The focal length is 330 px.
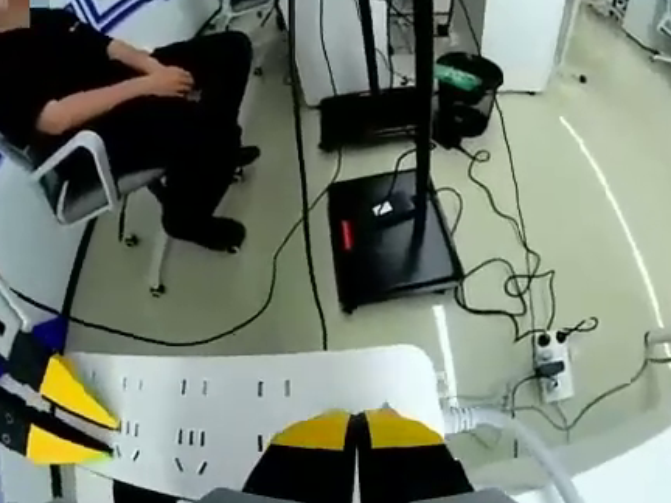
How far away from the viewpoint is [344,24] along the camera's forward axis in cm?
108.8

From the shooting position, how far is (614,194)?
95.9 cm

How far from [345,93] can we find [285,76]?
0.499 metres

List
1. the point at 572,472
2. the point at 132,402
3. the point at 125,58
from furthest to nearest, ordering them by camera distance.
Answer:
the point at 125,58 → the point at 132,402 → the point at 572,472

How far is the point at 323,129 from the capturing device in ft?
4.259

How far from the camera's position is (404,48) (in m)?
1.539

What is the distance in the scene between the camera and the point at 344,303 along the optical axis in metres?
0.932

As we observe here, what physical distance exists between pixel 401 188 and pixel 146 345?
3.435 ft

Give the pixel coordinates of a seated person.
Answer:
(109, 81)

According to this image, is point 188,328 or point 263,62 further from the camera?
point 263,62

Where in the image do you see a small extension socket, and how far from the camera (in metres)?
(549, 353), 0.719 metres

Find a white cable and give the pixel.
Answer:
(566, 489)

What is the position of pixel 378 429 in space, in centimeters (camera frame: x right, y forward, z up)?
(1.3, 9.5, -5.8)

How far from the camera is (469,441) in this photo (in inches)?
27.37

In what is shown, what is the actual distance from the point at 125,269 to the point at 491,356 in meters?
1.398

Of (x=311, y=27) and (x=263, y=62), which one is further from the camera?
(x=263, y=62)

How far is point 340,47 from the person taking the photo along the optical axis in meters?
1.187

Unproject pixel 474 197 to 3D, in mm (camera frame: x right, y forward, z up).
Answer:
(481, 1058, 191)

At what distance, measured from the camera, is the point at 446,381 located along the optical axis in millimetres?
796

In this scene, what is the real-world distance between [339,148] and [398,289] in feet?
2.219
